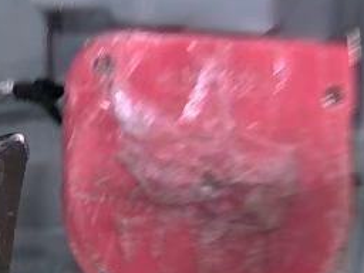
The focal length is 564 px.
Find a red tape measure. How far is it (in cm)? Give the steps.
Position in the image: (209, 182)
Edge pixels: (63, 179), (353, 187)
Apparent span = √((353 - 63)² + (187 - 179)²) = 290 px
Real span ≈ 5.7 cm
Distance = focal length × real span / apparent span = 564 × 5.7 / 290 = 11.1 cm
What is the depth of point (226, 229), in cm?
10.8
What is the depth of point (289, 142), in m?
0.111
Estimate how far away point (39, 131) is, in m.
0.120
